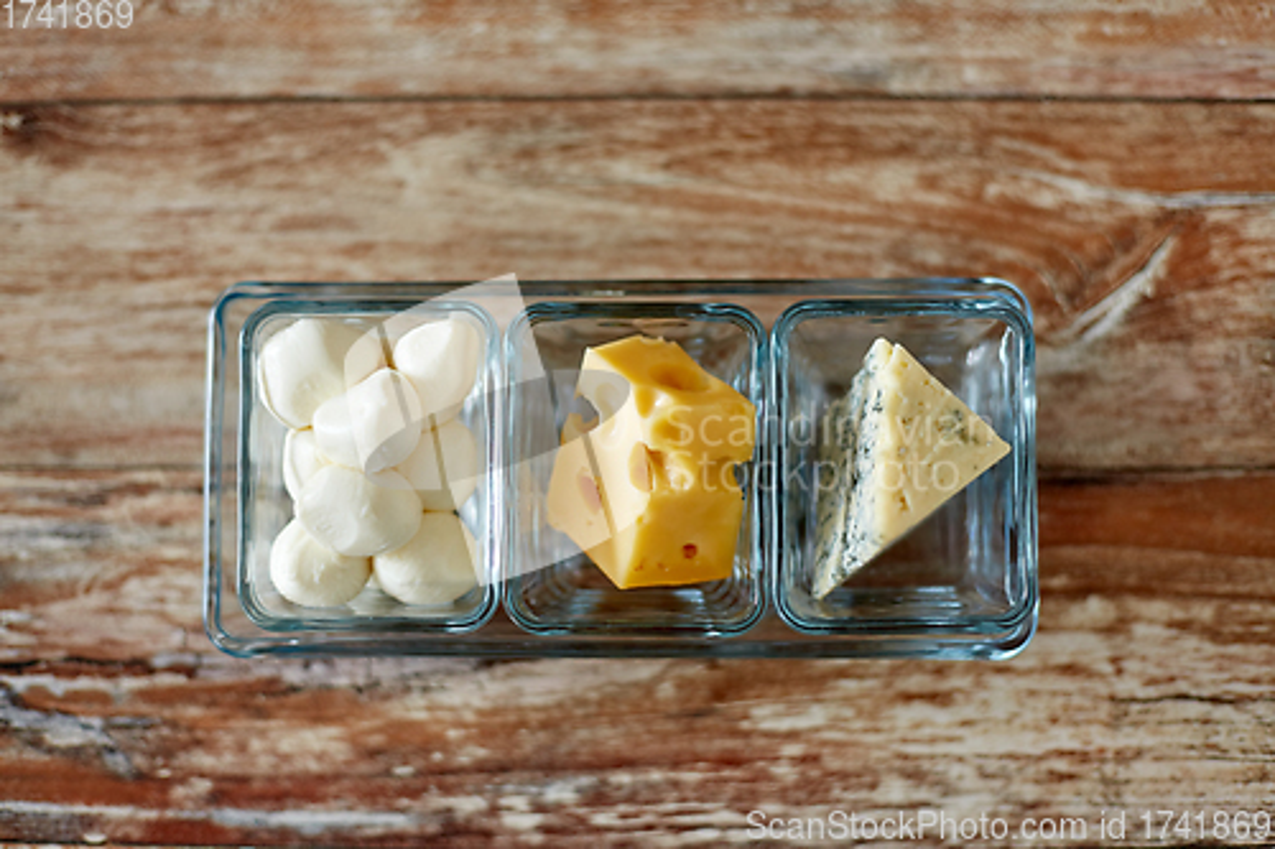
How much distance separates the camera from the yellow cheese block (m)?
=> About 0.35 m.
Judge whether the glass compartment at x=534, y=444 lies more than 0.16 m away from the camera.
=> Yes
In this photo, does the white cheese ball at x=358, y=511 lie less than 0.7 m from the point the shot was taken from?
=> Yes
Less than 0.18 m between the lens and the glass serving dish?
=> No
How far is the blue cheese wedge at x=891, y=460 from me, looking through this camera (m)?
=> It's 0.35 m away.
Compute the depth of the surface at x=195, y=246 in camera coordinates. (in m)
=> About 0.43 m.
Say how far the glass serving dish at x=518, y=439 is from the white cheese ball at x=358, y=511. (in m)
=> I'd say 0.05 m.
